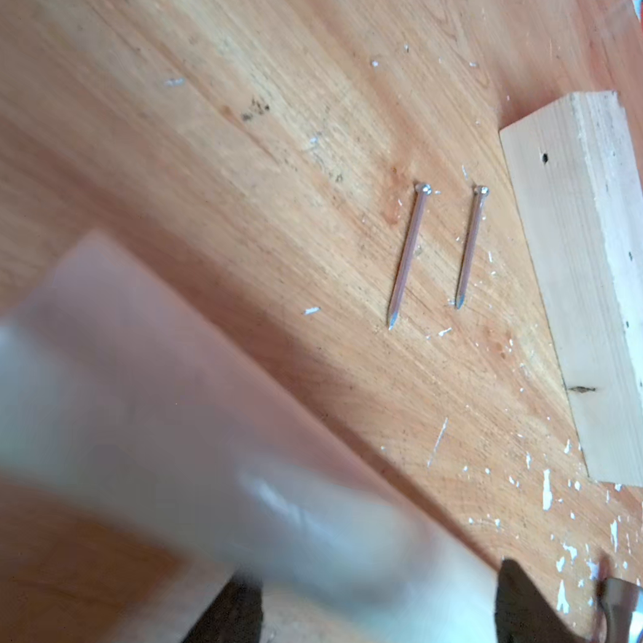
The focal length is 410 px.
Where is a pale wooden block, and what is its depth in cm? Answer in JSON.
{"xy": [570, 152], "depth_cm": 20.2}
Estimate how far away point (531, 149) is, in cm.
21.3
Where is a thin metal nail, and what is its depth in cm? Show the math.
Position in the image: (480, 190)
Endpoints: (461, 306), (482, 185)
Size in the image = √((482 - 461)² + (306 - 185)²) = 123 px
True size ≈ 5.8 cm
Depth = focal length × true size / size in the image = 410 × 5.8 / 123 = 19.3 cm
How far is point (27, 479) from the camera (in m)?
0.085
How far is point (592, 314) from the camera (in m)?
0.219
